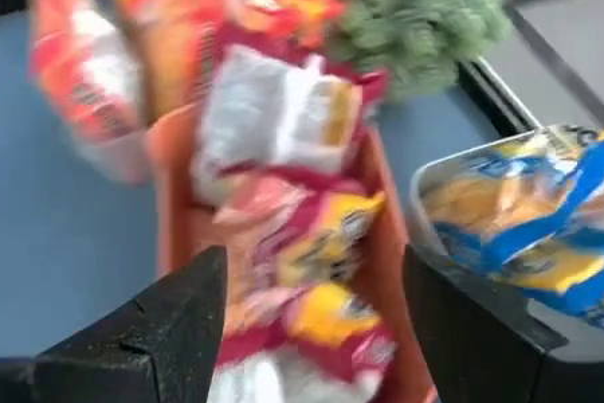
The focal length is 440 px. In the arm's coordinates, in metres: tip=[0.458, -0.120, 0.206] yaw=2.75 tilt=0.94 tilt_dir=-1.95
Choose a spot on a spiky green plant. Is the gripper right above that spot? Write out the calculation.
Spiky green plant: at (423, 20)
Spot straight below the gripper: (311, 358)
Gap right in the picture ≈ 0.081 m
Gap up in the picture ≈ 0.213 m
Picture right, in the arm's axes = (cos(yaw), sin(yaw)) = (cos(2.75), sin(2.75)) = (-0.924, 0.382)
Picture up, in the arm's axes = (-sin(yaw), cos(yaw)) = (-0.382, -0.924)
Move = gap right · picture right + gap up · picture up = 0.081 · (-0.924, 0.382) + 0.213 · (-0.382, -0.924) = (-0.156, -0.166) m
Target = tip + move = (0.458, -0.120) + (-0.156, -0.166) = (0.302, -0.286) m
Length of the move = √((-0.156)² + (-0.166)²) = 0.228 m
Lined up (within 0.02 m)? 0.228 ≥ 0.02, so no
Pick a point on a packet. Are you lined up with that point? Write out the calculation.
Packet: at (86, 70)
Spot straight below the gripper: (311, 358)
Gap right in the picture ≈ -0.134 m
Gap up in the picture ≈ 0.165 m
Picture right, in the arm's axes = (cos(yaw), sin(yaw)) = (cos(2.75), sin(2.75)) = (-0.924, 0.382)
Picture up, in the arm's axes = (-sin(yaw), cos(yaw)) = (-0.382, -0.924)
Move = gap right · picture right + gap up · picture up = -0.134 · (-0.924, 0.382) + 0.165 · (-0.382, -0.924) = (0.061, -0.204) m
Target = tip + move = (0.458, -0.120) + (0.061, -0.204) = (0.519, -0.324) m
Length of the move = √(0.061² + (-0.204)²) = 0.213 m
Lined up (within 0.02 m)? 0.213 ≥ 0.02, so no
